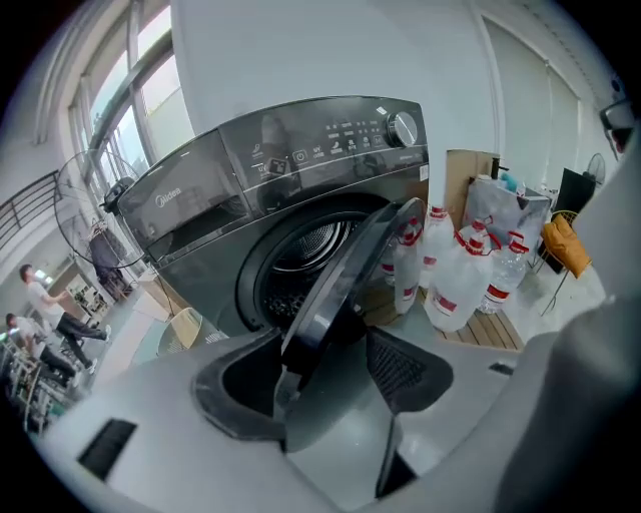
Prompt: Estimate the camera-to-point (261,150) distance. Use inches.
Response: 6.4

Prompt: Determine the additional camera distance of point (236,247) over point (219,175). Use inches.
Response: 2.1

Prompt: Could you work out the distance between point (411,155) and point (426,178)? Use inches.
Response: 3.3

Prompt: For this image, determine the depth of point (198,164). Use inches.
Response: 5.6

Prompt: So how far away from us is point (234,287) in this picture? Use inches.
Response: 9.6

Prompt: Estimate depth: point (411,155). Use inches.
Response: 9.7

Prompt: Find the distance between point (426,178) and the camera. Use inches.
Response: 11.5

